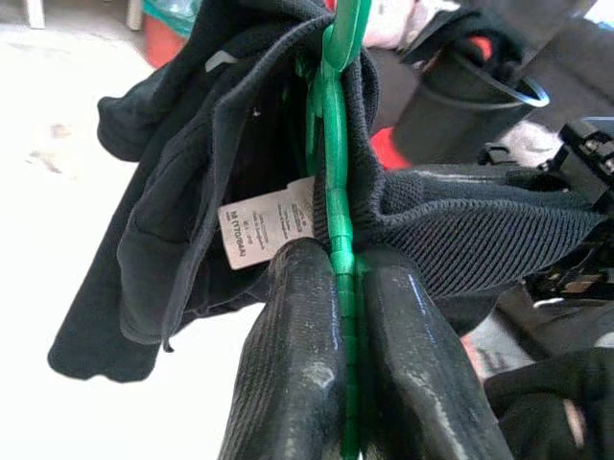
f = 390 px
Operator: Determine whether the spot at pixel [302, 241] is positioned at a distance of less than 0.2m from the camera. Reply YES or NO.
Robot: YES
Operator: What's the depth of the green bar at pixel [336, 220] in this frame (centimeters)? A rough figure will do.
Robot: 9cm
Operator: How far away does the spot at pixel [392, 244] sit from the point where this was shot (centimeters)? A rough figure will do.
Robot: 9cm
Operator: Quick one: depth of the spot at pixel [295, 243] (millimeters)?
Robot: 86mm
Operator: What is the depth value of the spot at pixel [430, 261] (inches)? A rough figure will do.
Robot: 4in
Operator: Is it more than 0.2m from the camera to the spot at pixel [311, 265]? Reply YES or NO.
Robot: NO
